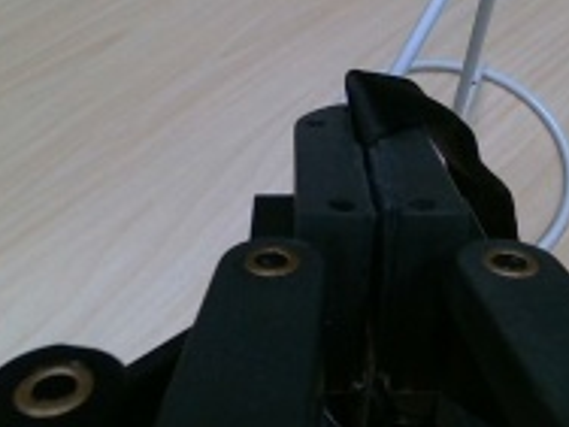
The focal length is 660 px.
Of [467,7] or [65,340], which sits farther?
[467,7]

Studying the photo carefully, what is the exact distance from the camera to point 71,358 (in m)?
0.067

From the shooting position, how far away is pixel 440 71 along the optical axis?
383 millimetres

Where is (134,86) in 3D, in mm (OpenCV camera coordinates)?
(-89, -76, 391)

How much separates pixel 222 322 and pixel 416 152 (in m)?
0.046

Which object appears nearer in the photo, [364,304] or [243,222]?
[364,304]

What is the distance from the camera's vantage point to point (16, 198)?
36.4 cm

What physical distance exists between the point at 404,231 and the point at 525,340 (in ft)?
0.079

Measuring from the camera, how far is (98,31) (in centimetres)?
41.0

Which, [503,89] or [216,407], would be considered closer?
[216,407]

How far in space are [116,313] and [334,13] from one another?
0.729 feet

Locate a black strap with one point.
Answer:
(425, 125)

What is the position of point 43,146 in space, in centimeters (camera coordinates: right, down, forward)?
(-13.7, -3.8, 37.7)

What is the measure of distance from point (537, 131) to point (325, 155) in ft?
0.974

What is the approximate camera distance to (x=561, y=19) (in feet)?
1.299

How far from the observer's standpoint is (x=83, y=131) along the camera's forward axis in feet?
1.247

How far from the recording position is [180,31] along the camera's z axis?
407 mm

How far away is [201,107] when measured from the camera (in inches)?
15.06
